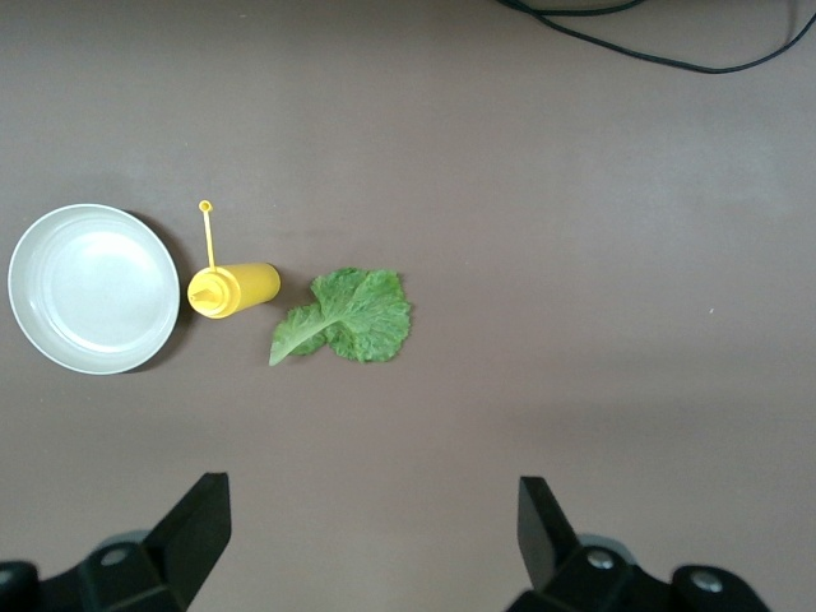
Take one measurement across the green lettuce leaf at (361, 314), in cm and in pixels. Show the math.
Real size: about 14.1 cm
Endpoints: (287, 317), (408, 313)
Size in the image = sqrt((408 - 287)^2 + (317 - 313)^2) = 121 px
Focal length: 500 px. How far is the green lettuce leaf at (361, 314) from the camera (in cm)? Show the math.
Distance = focal length * real size / size in the image = 500 * 14.1 / 121 = 58.3 cm
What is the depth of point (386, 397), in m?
0.600
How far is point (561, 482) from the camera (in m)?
0.609
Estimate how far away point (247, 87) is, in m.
0.560
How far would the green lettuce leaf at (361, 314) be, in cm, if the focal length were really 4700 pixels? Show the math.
Distance = focal length * real size / size in the image = 4700 * 14.1 / 121 = 547.7 cm
